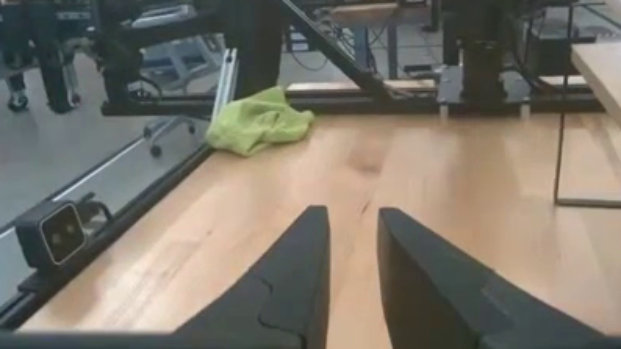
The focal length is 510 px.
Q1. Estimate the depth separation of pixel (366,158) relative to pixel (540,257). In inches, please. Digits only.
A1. 8.3

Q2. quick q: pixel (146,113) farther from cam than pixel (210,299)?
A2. yes

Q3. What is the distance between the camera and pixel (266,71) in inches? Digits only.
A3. 31.8

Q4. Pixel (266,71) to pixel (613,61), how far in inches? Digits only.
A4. 21.1

